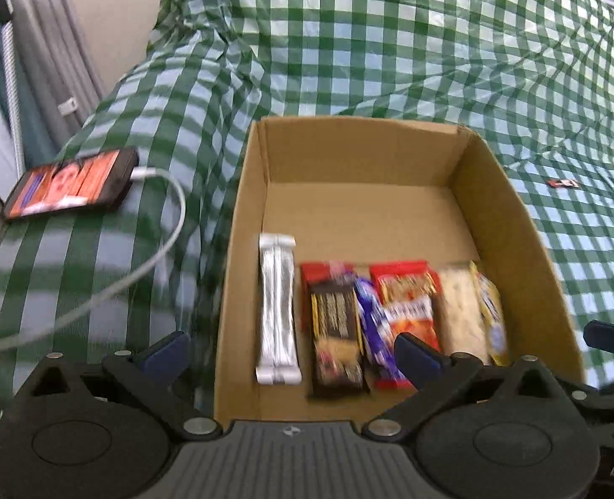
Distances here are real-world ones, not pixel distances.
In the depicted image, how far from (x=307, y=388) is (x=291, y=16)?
59.0 cm

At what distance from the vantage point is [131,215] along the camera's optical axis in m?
0.24

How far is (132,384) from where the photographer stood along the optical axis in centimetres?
6.9

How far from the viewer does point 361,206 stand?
390mm

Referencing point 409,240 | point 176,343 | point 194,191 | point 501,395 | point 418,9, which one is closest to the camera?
point 501,395

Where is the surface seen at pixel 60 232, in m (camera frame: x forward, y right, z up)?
(0.203, -0.205, 0.016)

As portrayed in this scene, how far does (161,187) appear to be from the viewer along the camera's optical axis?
0.28m

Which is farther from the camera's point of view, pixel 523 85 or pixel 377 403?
pixel 523 85

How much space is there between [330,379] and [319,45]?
553 mm

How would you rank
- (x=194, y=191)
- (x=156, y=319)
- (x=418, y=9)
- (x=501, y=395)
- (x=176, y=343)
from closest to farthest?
(x=501, y=395)
(x=176, y=343)
(x=156, y=319)
(x=194, y=191)
(x=418, y=9)

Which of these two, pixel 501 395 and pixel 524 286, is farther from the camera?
pixel 524 286

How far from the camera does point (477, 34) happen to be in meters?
0.45

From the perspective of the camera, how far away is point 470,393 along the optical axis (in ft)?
0.25

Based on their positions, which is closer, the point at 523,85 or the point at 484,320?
the point at 484,320

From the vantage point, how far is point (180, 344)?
12.1 cm

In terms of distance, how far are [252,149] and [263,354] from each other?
0.675 ft

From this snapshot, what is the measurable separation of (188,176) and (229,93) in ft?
0.76

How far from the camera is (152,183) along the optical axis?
271 mm

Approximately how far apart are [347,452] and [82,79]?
0.98m

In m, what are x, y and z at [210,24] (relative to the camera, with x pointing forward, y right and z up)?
(0.461, -0.175, 0.428)

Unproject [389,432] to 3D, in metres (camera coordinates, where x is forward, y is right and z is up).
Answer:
(0.056, 0.018, -0.038)

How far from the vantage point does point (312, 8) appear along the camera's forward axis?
45.5cm

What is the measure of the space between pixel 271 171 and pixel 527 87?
0.57m
